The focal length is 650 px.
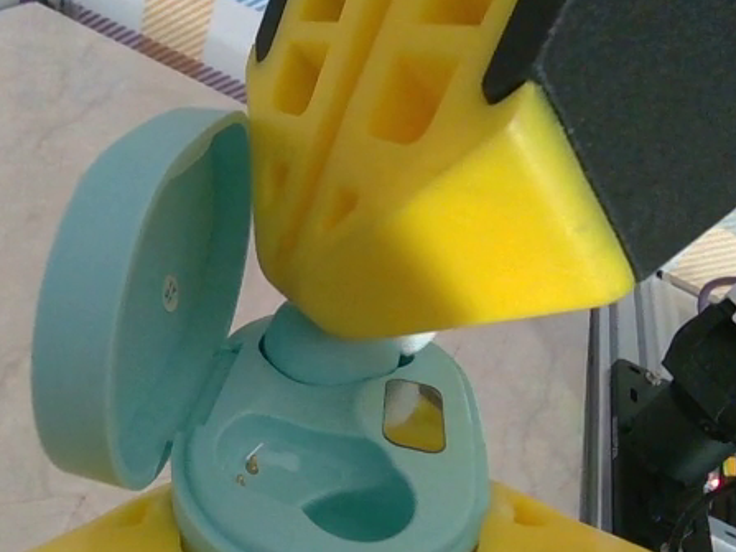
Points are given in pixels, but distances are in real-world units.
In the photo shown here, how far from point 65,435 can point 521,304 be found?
0.05m

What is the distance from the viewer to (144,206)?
0.208 feet

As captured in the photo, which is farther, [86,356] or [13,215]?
[13,215]

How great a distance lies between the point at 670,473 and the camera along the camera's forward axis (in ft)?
1.59

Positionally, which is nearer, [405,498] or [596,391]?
[405,498]

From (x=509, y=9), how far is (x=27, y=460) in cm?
35.8

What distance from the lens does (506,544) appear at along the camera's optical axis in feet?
0.24

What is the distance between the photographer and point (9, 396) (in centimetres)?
35.7

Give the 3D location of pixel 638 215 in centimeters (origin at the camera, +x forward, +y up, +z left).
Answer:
(7.2, 0.7, -2.9)

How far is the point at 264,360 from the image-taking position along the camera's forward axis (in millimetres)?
92

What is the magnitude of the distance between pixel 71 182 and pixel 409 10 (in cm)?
51.0

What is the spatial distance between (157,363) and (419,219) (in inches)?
1.51

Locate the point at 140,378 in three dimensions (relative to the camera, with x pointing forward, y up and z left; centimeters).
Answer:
(7.4, -1.2, 2.7)

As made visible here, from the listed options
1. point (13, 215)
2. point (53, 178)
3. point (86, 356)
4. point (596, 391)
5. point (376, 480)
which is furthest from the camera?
point (596, 391)

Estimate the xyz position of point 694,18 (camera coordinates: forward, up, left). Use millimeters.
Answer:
(65, 25, -32)

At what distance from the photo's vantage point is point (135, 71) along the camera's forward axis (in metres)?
0.69

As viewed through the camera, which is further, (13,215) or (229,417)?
(13,215)

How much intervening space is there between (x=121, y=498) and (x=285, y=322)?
0.30m

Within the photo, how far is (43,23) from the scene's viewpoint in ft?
2.30

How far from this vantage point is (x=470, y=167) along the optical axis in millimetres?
62

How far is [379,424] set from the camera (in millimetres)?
85

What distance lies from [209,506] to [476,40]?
0.06 metres

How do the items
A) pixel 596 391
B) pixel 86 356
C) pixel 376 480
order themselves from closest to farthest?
pixel 86 356
pixel 376 480
pixel 596 391
